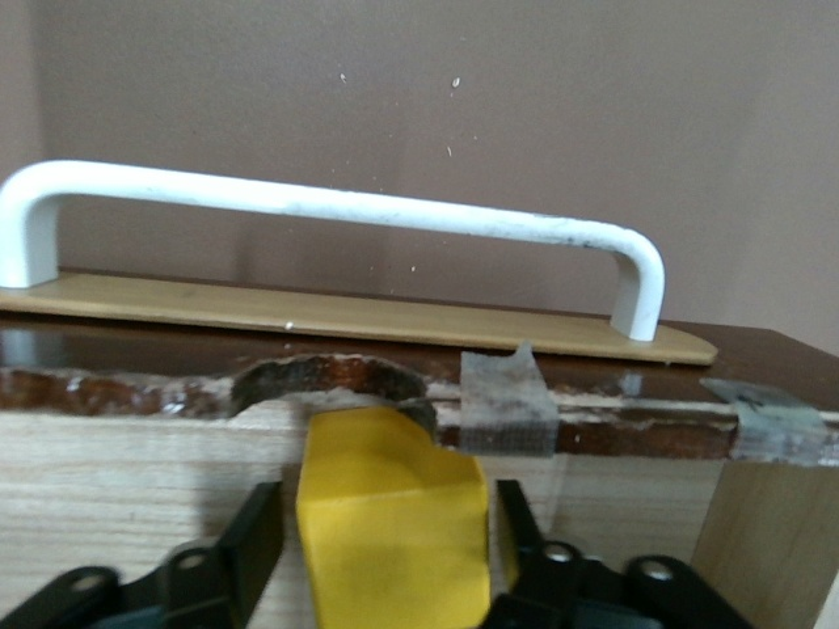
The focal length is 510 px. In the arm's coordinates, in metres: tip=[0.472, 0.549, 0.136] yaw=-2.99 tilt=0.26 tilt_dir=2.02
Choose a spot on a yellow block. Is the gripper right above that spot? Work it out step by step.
Yellow block: pixel (391, 524)
Going straight down, the gripper lands at: (389, 501)
Offset right in the picture ≈ 0.000 m
Offset up in the picture ≈ 0.015 m (measured in the arm's xy plane; from this camera angle, the point appears below the landing spot)
Picture right, in the arm's axes = (cos(yaw), sin(yaw)) = (cos(-2.99), sin(-2.99)) = (-0.989, -0.151)
Picture up, in the arm's axes = (-sin(yaw), cos(yaw)) = (0.151, -0.989)
Move = offset right · picture right + offset up · picture up = 0.000 · (-0.989, -0.151) + 0.015 · (0.151, -0.989) = (0.002, -0.015) m
New position = tip + move = (0.472, 0.549) + (0.002, -0.015) = (0.474, 0.534) m
Length of the move = √(0.002² + (-0.015)²) = 0.015 m
Lined up (within 0.02 m)? 0.015 < 0.02, so yes
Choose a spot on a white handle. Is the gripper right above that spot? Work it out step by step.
White handle: pixel (327, 210)
Going straight down, the gripper lands at: (389, 501)
Offset right in the picture ≈ -0.012 m
Offset up in the picture ≈ 0.095 m
Picture right, in the arm's axes = (cos(yaw), sin(yaw)) = (cos(-2.99), sin(-2.99)) = (-0.989, -0.151)
Picture up, in the arm's axes = (-sin(yaw), cos(yaw)) = (0.151, -0.989)
Move = offset right · picture right + offset up · picture up = -0.012 · (-0.989, -0.151) + 0.095 · (0.151, -0.989) = (0.026, -0.092) m
New position = tip + move = (0.472, 0.549) + (0.026, -0.092) = (0.498, 0.457) m
Length of the move = √(0.026² + (-0.092)²) = 0.096 m
Lined up (within 0.02 m)? 0.096 ≥ 0.02, so no
